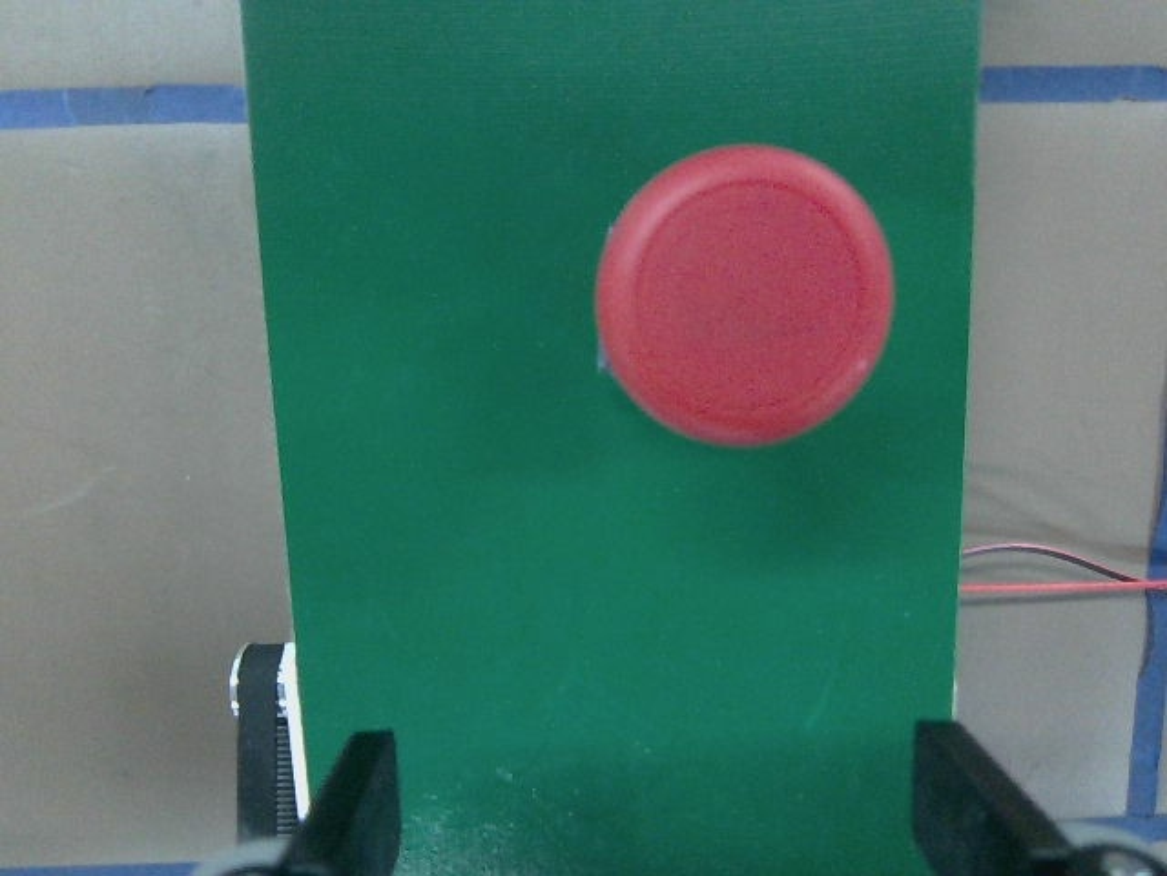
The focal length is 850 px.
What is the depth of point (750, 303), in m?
0.167
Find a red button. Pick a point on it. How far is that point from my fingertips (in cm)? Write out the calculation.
Where the fingertips would meet: at (649, 743), depth ~ 16.0 cm
Red button: at (743, 287), depth ~ 16.7 cm
Forward = object depth - fingertip depth = 16.7 - 16.0 = 0.7 cm
Right of the fingertips ~ 1.9 cm
Down from the fingertips ~ -8.7 cm
Straight-line distance = sqrt(forward**2 + right**2 + down**2) = sqrt(0.7**2 + 1.9**2 + (-8.7)**2) = 8.9 cm
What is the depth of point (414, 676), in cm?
19.2
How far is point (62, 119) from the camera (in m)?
0.238
